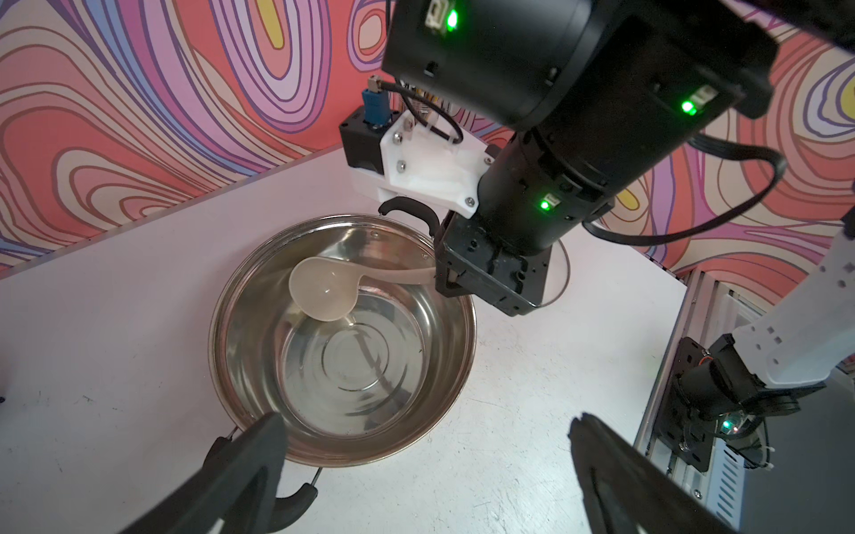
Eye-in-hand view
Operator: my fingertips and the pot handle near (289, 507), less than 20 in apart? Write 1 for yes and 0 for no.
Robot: 1
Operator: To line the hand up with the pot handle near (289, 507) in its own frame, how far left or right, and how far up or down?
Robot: 3.9 in to the left, 5.9 in down
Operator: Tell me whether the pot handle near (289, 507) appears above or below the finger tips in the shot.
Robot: below
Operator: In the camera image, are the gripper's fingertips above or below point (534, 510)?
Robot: above
